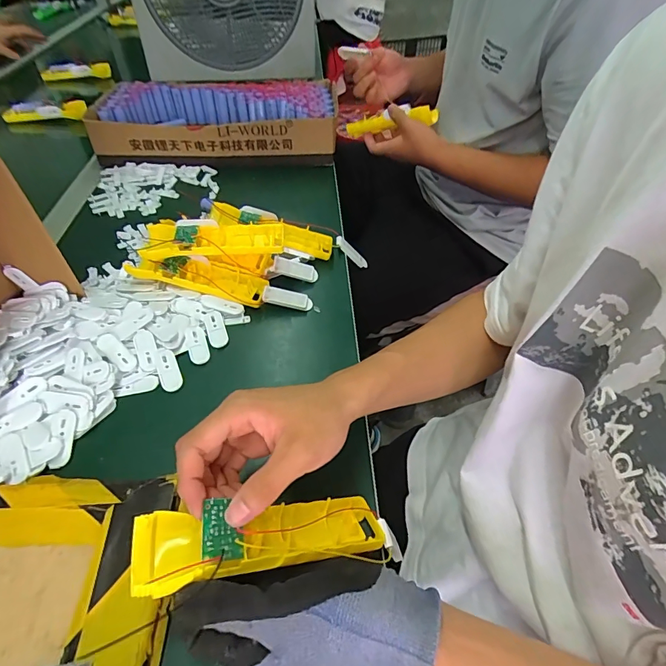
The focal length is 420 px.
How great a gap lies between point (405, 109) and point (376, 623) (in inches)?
28.06

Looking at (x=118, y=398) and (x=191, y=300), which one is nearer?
(x=118, y=398)

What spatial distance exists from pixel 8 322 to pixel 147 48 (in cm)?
71.0

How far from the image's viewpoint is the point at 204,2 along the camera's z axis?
27.89 inches

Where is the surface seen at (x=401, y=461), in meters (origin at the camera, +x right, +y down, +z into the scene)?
(0.082, 0.154, 0.503)

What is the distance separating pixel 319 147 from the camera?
2.329 ft

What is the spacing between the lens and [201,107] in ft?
2.727

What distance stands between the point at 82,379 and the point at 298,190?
45.7 centimetres

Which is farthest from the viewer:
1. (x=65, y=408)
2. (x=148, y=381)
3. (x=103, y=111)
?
(x=103, y=111)

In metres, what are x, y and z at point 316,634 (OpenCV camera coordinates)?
(-0.008, 0.156, 0.216)

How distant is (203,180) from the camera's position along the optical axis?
0.679 m

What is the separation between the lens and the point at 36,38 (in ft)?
2.772

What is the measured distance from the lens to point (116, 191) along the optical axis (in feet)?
2.113

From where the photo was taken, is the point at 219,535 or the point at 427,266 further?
the point at 427,266

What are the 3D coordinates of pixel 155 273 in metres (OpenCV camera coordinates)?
(-0.204, -0.068, 0.481)

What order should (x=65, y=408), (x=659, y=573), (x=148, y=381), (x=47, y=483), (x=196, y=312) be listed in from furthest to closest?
(x=196, y=312)
(x=148, y=381)
(x=65, y=408)
(x=47, y=483)
(x=659, y=573)

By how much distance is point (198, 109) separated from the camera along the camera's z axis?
33.02 inches

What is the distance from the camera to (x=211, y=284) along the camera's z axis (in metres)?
0.485

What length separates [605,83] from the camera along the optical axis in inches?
9.93

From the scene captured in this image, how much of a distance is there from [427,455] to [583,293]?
28.8cm

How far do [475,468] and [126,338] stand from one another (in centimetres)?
35.7

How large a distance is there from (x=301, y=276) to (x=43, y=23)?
1.371 meters

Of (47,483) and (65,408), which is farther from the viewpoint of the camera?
(65,408)
